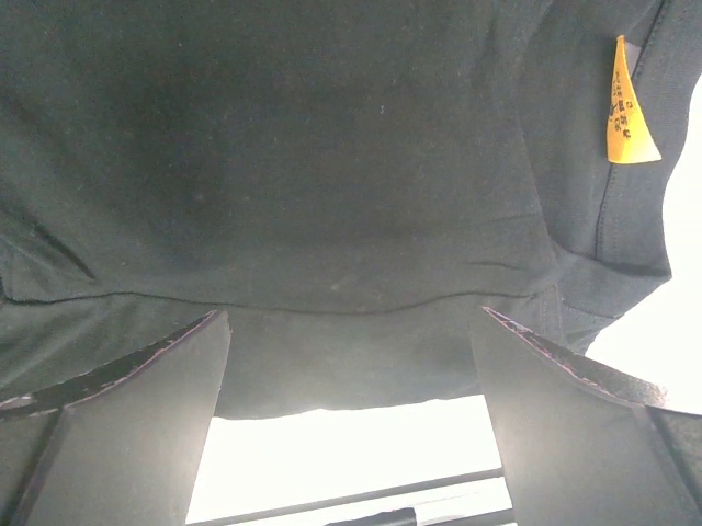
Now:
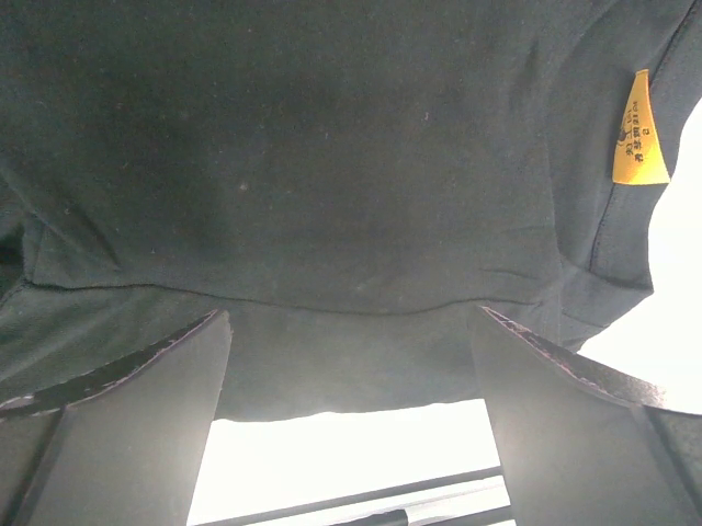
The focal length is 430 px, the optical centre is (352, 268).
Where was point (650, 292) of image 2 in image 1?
[668, 277]
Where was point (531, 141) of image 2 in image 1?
[504, 125]
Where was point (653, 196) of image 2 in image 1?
[662, 173]
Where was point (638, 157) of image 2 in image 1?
[626, 133]
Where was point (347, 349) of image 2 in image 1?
[330, 348]
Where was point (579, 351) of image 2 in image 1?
[593, 343]
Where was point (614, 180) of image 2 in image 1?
[609, 159]
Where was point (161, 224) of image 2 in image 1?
[127, 237]
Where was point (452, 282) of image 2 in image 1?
[434, 277]
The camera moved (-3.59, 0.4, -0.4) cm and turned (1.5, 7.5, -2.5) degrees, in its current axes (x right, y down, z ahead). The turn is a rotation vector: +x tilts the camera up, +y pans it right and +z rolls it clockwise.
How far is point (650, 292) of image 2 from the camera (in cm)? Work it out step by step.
In image 1: (668, 277)
Lens distortion: small
Without the rotation = (668, 277) rotated by (-1.5, -7.5, 2.5) degrees = (588, 299)
Parallax in x = 588 - 650 = -62 px
Pixels from centre = 588 - 352 = 236 px
Depth = (focal length * move right - pixels from centre * move ahead) / parallax = (430 * (-3.59) - 236 * (-0.4)) / (-62) = (-1543.7 - (-94.4)) / (-62) = -1449.3 / (-62) = 23.4 cm
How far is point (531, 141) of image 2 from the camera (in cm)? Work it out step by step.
In image 1: (504, 125)
Lens distortion: small
Without the rotation = (504, 125) rotated by (-1.5, -7.5, 2.5) degrees = (448, 148)
Parallax in x = 448 - 531 = -83 px
Pixels from centre = 448 - 352 = 96 px
Depth = (focal length * move right - pixels from centre * move ahead) / parallax = (430 * (-3.59) - 96 * (-0.4)) / (-83) = (-1543.7 - (-38.4)) / (-83) = -1505.3 / (-83) = 18.1 cm
